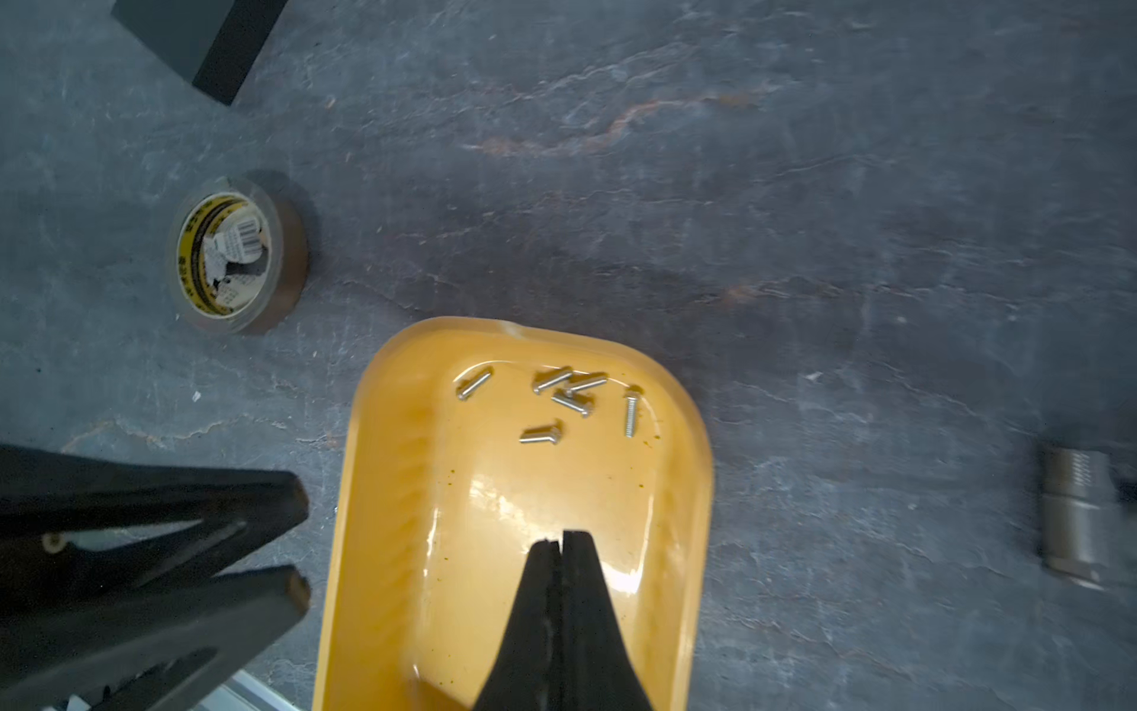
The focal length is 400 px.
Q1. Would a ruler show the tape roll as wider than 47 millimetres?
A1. yes

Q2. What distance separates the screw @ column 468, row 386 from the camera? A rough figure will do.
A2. 242 millimetres

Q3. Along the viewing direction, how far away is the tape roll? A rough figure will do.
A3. 272 millimetres

